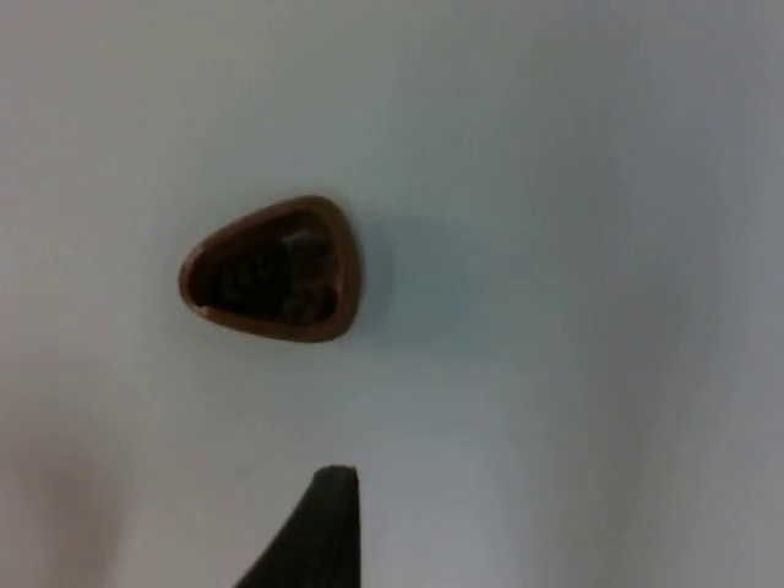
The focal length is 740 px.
| the small brown teardrop-shaped cup at 276,275 aperture needed | 9.3cm |
| camera depth of the small brown teardrop-shaped cup at 276,275 | 38.2cm |
